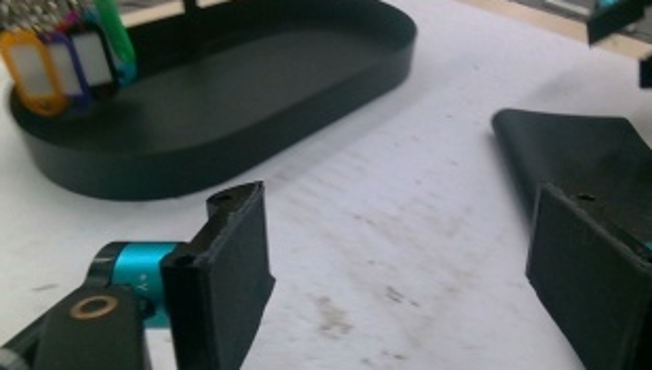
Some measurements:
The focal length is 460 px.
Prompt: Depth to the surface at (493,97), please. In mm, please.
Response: About 346 mm.

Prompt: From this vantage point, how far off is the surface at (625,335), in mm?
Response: Maybe 71 mm.

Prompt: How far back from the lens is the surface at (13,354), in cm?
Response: It's about 6.8 cm away.

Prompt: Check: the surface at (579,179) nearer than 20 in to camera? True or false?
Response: true

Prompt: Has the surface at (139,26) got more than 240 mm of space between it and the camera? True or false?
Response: true

